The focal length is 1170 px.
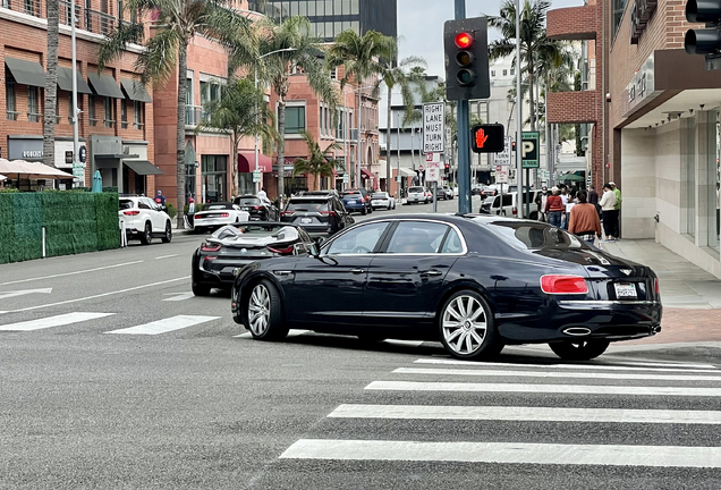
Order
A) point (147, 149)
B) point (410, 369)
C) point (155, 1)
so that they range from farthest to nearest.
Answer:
point (147, 149) > point (155, 1) > point (410, 369)

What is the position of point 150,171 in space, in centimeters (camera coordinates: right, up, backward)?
(-1120, 390, -6238)

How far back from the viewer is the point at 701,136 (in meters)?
24.8

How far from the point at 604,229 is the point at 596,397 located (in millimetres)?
27507

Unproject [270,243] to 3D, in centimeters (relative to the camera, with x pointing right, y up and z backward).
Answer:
(-151, 3, -1966)

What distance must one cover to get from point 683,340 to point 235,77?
59.9 meters

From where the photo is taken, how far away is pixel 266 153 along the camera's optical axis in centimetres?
7481

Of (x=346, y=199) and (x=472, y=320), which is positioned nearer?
(x=472, y=320)

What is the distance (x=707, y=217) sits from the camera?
80.0ft

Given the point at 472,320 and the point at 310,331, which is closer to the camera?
the point at 472,320

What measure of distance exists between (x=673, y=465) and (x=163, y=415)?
356 centimetres

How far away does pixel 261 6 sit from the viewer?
54094 millimetres

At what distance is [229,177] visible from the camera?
250 feet

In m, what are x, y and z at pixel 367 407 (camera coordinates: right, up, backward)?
(0.05, -1.18, -8.46)

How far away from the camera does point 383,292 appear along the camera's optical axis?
39.7 feet

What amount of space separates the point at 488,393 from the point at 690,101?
13.7m

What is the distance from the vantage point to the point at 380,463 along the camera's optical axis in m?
6.65

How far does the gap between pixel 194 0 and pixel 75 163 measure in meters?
11.2

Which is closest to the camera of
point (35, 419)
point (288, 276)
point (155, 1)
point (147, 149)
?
point (35, 419)

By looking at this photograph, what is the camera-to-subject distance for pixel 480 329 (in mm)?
11359

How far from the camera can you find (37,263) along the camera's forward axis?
102ft

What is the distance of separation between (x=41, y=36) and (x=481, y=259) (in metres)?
43.7
